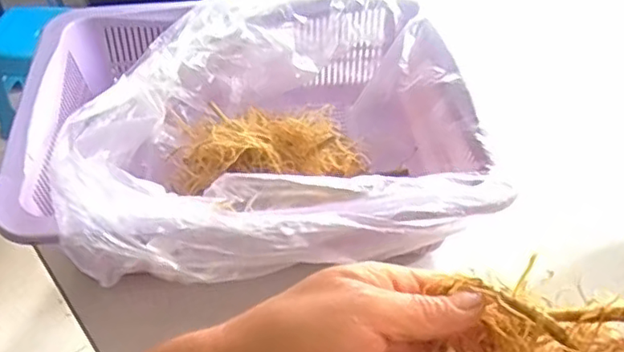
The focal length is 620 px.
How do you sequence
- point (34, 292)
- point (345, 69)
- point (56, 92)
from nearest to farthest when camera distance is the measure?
point (56, 92) → point (345, 69) → point (34, 292)

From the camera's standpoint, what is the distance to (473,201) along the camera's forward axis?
395 millimetres

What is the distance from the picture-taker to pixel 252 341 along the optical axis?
27.2cm

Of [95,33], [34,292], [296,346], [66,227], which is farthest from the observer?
[34,292]

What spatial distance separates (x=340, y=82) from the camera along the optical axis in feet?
1.959

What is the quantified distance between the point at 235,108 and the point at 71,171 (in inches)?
8.52

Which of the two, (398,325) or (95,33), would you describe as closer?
(398,325)

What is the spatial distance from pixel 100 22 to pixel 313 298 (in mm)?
371

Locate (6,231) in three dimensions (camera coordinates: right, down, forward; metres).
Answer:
(-0.193, 0.035, 0.378)

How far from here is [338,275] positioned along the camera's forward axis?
0.288 m

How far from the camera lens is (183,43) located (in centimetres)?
50.5

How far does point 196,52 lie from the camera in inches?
20.01

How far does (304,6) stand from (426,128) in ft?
0.496

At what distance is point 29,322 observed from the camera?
4.049 ft

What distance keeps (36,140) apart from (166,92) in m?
0.117

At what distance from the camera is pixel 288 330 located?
0.878 feet

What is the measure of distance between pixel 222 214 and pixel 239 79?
0.246 meters

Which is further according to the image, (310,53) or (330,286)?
(310,53)

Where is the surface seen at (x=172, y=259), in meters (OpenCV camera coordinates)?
(-0.084, 0.050, 0.369)

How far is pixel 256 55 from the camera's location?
0.535 metres

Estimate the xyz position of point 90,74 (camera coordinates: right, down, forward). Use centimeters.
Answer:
(-19.8, -9.1, 54.6)

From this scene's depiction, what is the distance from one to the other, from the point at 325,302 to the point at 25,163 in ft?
0.841
